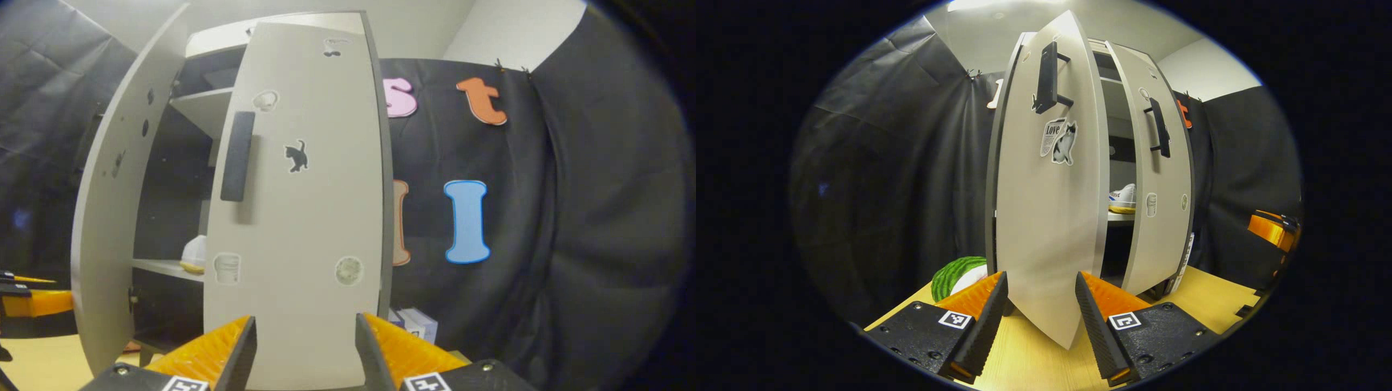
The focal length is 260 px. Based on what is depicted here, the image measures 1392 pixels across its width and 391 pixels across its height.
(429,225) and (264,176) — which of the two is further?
(429,225)

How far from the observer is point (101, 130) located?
280 millimetres

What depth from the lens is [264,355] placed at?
0.928ft

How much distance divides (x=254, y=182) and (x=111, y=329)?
1.427 feet

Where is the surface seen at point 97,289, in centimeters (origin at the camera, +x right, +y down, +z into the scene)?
(-42.6, 18.1, 25.2)

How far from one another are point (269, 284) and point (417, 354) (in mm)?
272

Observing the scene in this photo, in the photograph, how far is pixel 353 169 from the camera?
0.400 meters

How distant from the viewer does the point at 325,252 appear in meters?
0.354

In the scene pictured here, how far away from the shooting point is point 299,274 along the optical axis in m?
0.335

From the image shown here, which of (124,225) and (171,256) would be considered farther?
(171,256)

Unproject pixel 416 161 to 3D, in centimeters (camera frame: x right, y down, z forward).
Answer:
(24.3, -13.6, 87.0)

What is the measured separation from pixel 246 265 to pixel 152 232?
0.334 meters

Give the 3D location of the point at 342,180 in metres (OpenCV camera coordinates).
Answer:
(-0.008, -0.026, 0.392)

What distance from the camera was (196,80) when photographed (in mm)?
581

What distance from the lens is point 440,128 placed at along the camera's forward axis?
89.6cm

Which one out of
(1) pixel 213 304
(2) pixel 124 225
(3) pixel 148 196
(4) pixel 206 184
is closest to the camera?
(1) pixel 213 304

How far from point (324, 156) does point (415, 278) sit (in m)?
0.572

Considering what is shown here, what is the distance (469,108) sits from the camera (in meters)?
0.905

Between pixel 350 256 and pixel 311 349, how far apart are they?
0.555 ft

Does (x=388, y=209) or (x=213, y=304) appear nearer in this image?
(x=213, y=304)

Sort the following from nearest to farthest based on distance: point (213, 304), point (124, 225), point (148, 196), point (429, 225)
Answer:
point (213, 304)
point (124, 225)
point (148, 196)
point (429, 225)

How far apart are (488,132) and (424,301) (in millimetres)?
728

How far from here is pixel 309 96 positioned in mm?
415
